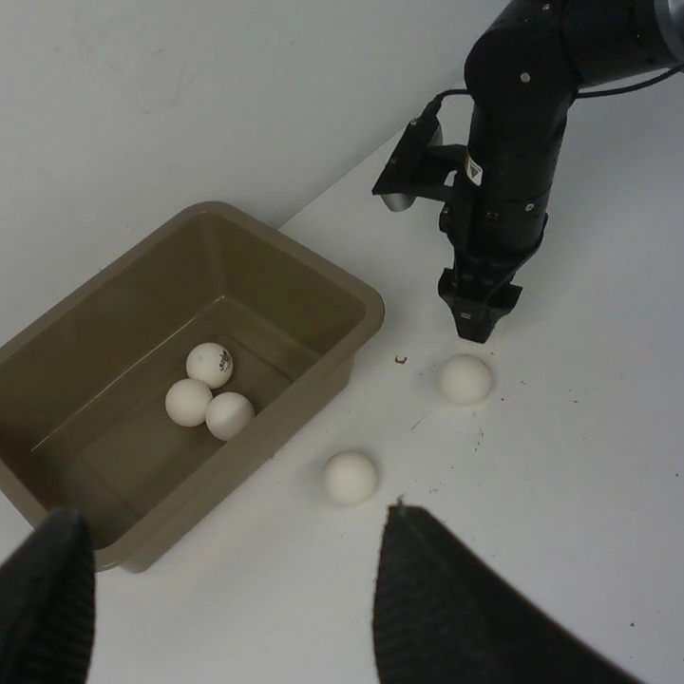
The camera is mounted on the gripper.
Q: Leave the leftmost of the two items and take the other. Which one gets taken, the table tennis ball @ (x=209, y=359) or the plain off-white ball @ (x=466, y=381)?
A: The plain off-white ball.
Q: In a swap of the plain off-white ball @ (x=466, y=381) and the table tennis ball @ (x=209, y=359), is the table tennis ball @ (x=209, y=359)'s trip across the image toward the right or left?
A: Right.
